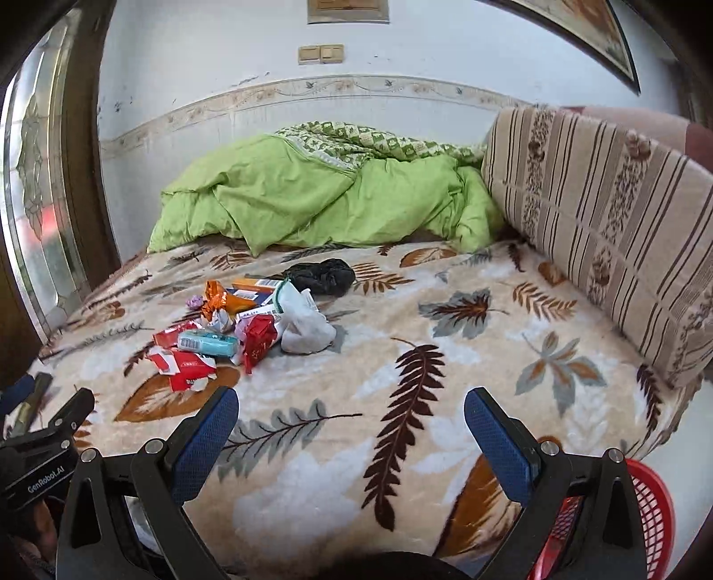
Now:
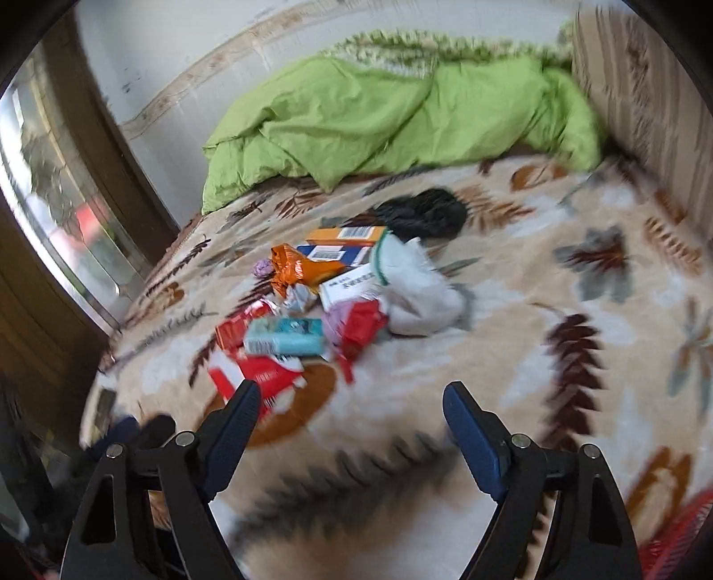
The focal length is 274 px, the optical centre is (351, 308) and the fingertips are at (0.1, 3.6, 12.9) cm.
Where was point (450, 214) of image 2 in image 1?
[339, 276]
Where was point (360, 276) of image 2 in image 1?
[266, 311]
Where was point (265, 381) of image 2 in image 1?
[189, 369]
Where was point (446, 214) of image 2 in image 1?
[336, 276]
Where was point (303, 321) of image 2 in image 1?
[221, 336]
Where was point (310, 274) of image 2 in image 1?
[232, 304]
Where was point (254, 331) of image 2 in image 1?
[185, 334]
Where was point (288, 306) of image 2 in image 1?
[211, 325]
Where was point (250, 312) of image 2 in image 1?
[182, 327]
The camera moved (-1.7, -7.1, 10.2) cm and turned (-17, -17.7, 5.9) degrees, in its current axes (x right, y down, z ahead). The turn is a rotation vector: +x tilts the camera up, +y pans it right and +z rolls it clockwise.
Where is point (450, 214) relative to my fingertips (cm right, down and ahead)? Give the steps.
In image 1: (339, 276)
Lens distortion: too large to triangulate
Depth ~ 29.2 cm
Right of the camera ~ 11.5 cm
Down from the camera ~ -10.9 cm
From the fingertips = (right, down, depth) - fingertips = (11.5, -10.9, 29.2) - (0.1, 3.6, 12.9) = (11.4, -14.5, 16.3) cm
If I closed now, would that point be between the fingertips? no
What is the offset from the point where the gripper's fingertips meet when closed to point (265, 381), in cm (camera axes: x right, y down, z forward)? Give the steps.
In image 1: (189, 369)
Lens distortion: too large to triangulate
Depth ~ 22.5 cm
Right of the camera ~ -7.5 cm
Down from the camera ~ 6.4 cm
From the fingertips = (right, down, depth) - fingertips = (-7.5, 6.4, 22.5) - (0.1, 3.6, 12.9) = (-7.6, 2.8, 9.6) cm
If I closed now, would that point be between the fingertips? no
